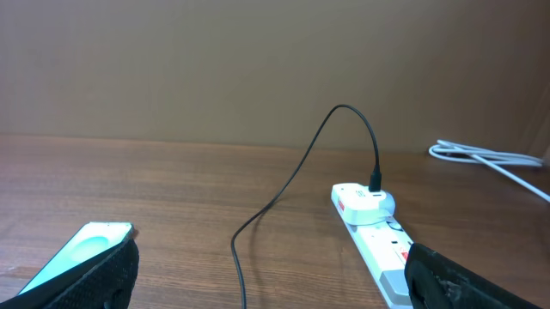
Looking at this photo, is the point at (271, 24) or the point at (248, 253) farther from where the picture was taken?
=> The point at (271, 24) is more distant.
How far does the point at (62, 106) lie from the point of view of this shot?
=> Close to 63.9 cm.
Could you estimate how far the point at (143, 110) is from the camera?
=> Close to 63.2 cm.
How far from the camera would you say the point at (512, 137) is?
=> It's 61.1 cm away.
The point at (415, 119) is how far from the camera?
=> Roughly 60.6 cm.
